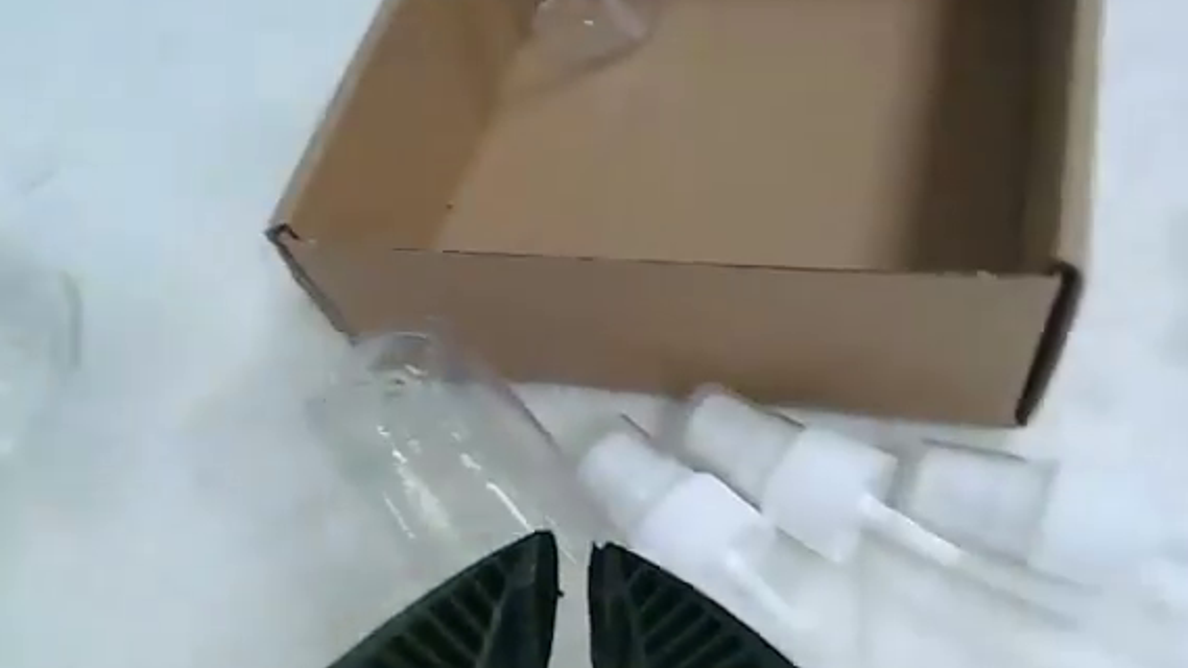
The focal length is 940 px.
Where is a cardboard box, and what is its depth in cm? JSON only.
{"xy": [817, 201], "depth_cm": 30.4}
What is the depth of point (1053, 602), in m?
0.222
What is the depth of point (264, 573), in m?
0.266
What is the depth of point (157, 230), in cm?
34.2
